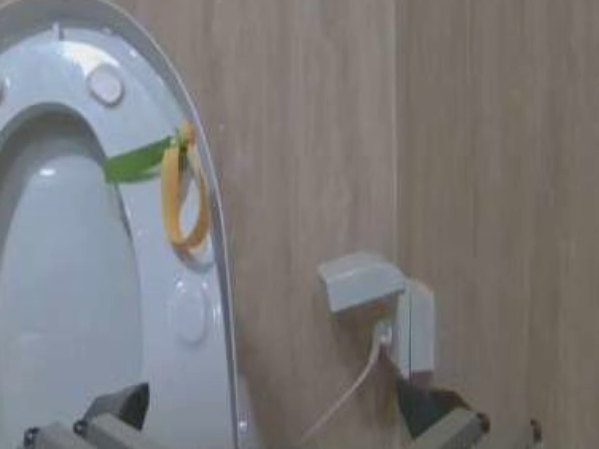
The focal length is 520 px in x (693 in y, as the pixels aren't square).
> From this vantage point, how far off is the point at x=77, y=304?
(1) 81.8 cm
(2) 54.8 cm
(2) 54.8 cm
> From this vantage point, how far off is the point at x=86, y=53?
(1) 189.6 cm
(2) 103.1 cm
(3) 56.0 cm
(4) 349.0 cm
(3) 56.0 cm
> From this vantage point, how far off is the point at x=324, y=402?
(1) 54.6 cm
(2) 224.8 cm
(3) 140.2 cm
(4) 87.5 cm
(4) 87.5 cm
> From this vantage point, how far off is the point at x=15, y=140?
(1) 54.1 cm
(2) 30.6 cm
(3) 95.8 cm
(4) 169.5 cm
(1) 54.1 cm
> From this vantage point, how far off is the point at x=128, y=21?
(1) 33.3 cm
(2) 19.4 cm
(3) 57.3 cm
(3) 57.3 cm
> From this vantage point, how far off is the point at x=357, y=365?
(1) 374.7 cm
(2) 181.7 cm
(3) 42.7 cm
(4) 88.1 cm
(4) 88.1 cm
